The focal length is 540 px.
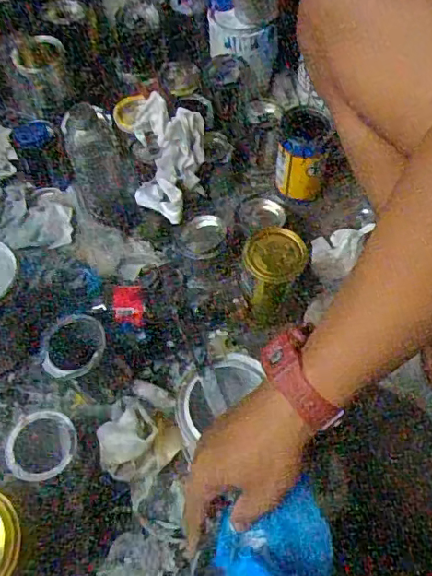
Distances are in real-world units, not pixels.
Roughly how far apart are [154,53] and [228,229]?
0.324 meters

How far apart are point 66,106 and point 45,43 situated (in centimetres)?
9.4

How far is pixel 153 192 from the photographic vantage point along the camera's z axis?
0.717m

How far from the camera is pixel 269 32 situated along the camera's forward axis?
0.800 meters

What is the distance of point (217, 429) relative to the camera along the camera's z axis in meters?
0.431

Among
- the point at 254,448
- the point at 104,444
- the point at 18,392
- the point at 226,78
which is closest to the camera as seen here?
the point at 254,448

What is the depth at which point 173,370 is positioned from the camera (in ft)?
2.212

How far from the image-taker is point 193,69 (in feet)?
2.750

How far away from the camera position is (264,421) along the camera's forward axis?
39.4 cm

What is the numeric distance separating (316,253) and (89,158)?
14.30 inches

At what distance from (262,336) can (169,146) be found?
11.22 inches

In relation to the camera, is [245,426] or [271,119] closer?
[245,426]

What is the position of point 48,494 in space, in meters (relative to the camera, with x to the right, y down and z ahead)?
(-0.189, 0.233, 0.620)

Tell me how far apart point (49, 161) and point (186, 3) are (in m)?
0.318

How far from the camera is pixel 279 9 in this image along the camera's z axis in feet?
2.534

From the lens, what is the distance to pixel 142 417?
0.610 metres

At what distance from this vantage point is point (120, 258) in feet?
2.479

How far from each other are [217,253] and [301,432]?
386 mm

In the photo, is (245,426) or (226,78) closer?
(245,426)

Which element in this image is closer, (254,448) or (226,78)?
(254,448)

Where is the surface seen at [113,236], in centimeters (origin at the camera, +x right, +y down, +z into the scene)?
(-14.4, -7.3, 76.1)

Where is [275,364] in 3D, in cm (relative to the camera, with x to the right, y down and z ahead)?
(4.4, 5.6, 39.2)

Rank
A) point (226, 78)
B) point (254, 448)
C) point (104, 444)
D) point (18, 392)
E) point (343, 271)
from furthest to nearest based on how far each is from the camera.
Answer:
point (226, 78) > point (343, 271) > point (18, 392) > point (104, 444) > point (254, 448)
